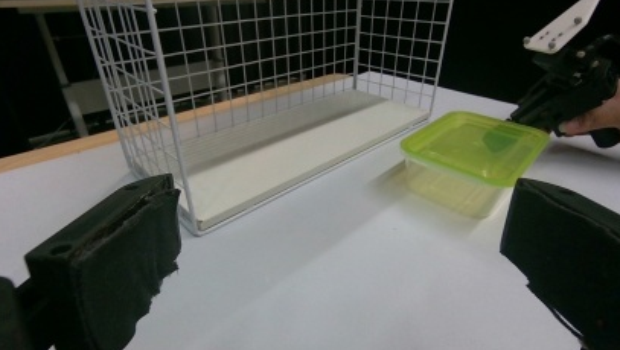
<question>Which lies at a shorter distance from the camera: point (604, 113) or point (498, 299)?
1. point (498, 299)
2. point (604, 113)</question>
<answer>1</answer>
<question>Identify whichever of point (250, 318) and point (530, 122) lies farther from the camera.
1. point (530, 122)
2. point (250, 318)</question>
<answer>1</answer>
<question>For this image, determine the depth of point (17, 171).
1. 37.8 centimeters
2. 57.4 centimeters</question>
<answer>1</answer>
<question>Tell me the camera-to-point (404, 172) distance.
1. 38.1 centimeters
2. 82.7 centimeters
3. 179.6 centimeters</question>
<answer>1</answer>
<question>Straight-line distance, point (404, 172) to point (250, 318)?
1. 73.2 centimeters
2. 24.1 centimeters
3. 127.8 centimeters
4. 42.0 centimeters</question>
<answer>2</answer>
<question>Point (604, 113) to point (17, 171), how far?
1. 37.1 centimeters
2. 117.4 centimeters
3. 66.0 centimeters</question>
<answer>3</answer>
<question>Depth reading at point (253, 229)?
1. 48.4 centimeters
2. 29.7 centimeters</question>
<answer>2</answer>
